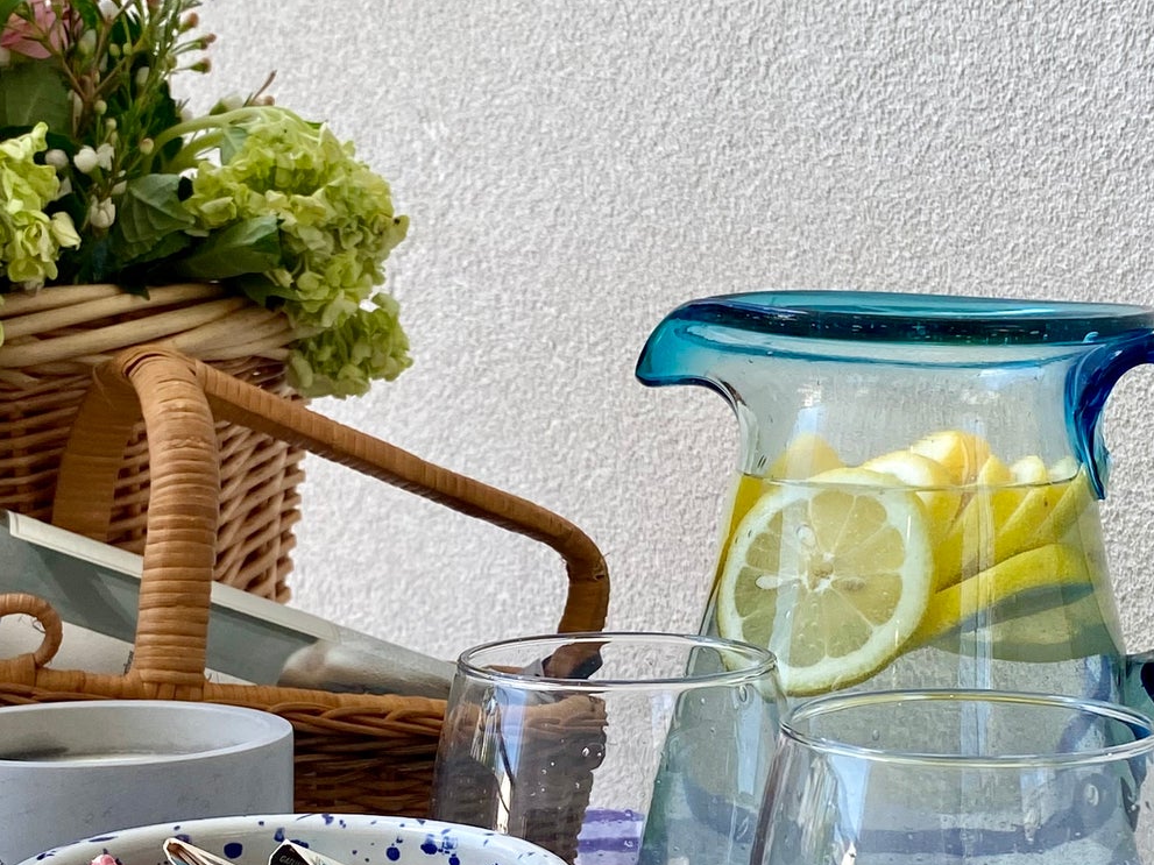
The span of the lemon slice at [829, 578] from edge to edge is 0.058 m.
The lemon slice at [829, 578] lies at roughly 0.739 m from the camera.
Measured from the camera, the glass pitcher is 0.731 m away.
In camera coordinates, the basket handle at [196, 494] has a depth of 0.760 m.
